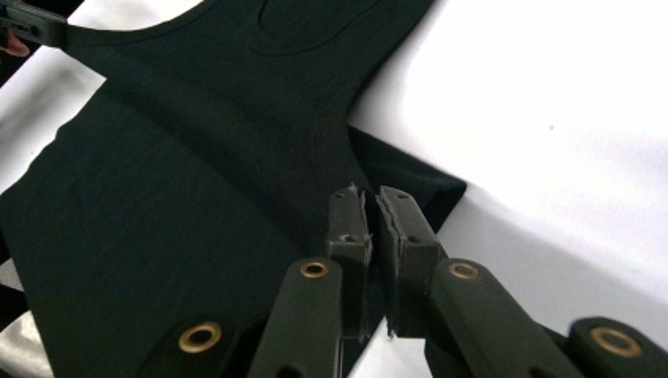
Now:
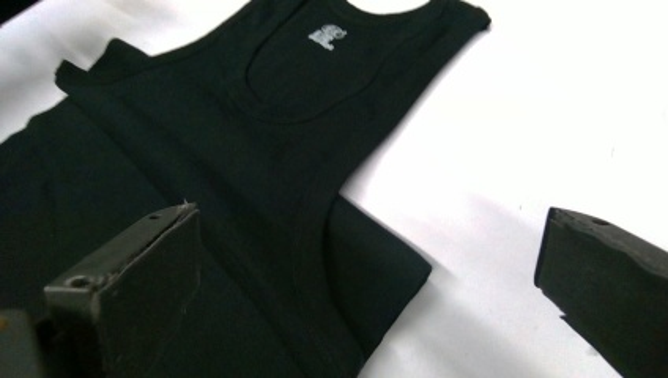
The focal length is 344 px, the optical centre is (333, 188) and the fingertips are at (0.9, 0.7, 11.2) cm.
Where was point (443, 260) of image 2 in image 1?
[473, 181]
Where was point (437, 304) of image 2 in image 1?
[474, 217]
